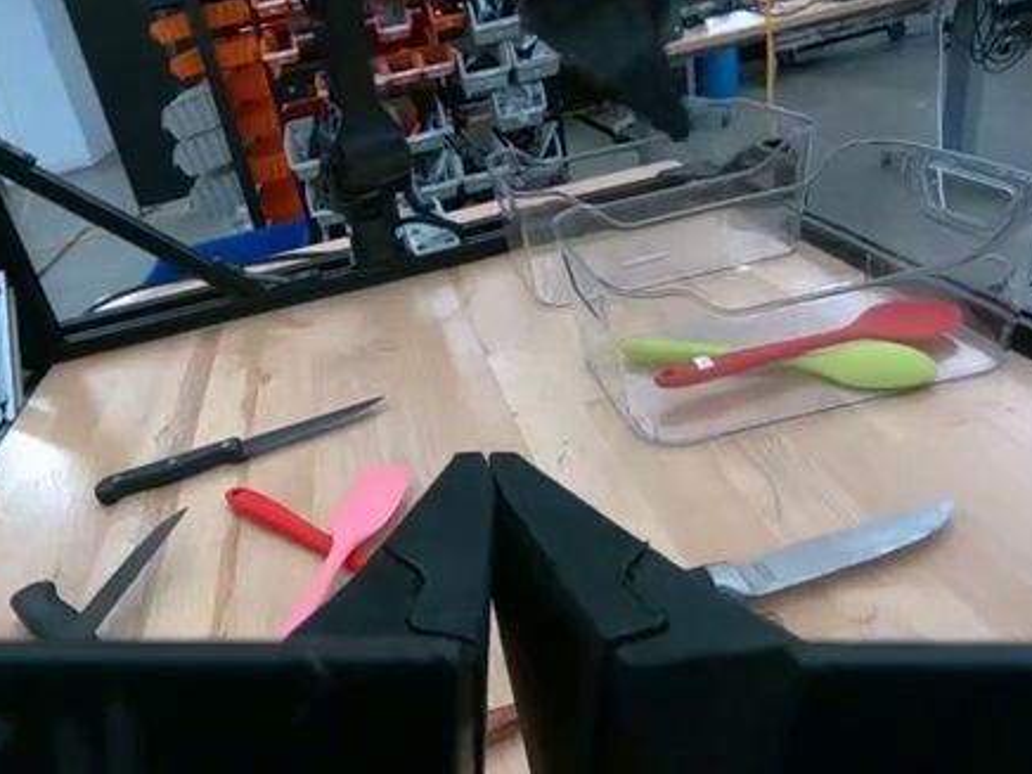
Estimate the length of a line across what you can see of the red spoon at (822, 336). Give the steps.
Actual size ≈ 18.3 cm
Edge pixels: (664, 366), (959, 311)
Apparent size = √((959 − 664)² + (366 − 311)²) = 300 px
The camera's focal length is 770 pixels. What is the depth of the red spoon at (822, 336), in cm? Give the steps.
Distance = focal length × actual size ÷ apparent size = 770 × 18.3 ÷ 300 = 47.0 cm
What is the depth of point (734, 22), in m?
2.291
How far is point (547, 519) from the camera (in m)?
0.082
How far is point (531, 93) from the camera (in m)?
2.281
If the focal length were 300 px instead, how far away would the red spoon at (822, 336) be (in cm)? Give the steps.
Distance = focal length × actual size ÷ apparent size = 300 × 18.3 ÷ 300 = 18.3 cm
